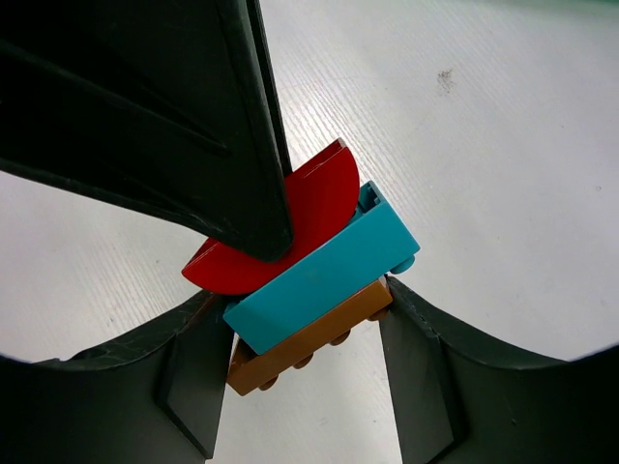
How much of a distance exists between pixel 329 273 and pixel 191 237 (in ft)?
0.638

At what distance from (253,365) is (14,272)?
0.263m

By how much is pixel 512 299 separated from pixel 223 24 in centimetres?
27.2

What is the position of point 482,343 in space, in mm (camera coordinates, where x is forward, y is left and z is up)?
(79, -37, -24)

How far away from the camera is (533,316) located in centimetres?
26.7

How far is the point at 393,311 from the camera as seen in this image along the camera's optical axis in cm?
11.6

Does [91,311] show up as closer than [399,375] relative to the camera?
No

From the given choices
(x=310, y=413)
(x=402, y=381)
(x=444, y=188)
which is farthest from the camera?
(x=444, y=188)

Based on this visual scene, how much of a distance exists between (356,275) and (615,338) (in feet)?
0.835

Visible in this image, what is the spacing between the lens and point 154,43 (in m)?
0.074

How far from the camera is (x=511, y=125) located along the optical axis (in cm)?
29.1

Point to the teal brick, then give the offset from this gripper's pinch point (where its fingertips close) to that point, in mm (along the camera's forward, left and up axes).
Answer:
(324, 266), offset (-32, -6, 10)

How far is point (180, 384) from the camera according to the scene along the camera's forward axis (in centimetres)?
8.5

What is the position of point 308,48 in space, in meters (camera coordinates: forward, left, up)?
(0.310, -0.002, 0.148)

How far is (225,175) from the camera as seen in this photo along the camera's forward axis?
93 mm

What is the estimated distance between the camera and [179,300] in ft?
0.921

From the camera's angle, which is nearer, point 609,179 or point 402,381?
point 402,381

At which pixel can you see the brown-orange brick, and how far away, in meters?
(309, 342), 0.125 meters

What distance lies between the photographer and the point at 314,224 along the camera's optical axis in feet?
0.372
